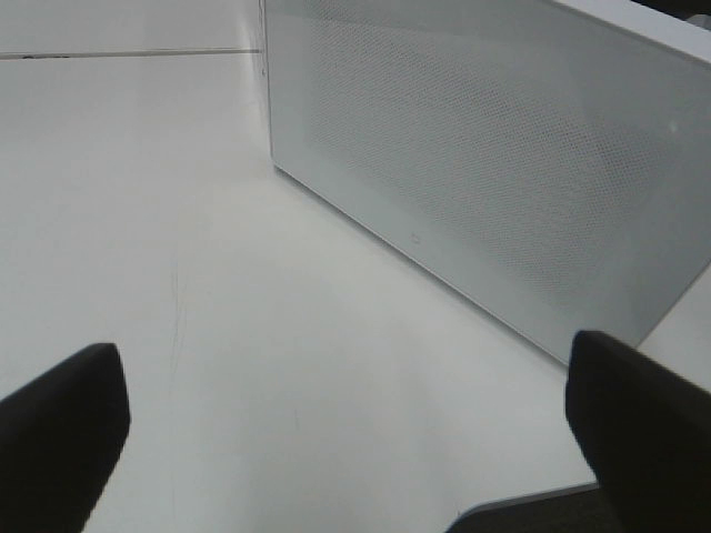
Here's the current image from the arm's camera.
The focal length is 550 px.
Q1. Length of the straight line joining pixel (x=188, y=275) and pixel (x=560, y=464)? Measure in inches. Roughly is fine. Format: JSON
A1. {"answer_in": 12}

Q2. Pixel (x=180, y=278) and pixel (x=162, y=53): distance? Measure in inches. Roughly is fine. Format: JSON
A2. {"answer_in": 14}

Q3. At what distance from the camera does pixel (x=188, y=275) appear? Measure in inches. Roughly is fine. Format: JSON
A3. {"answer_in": 18}

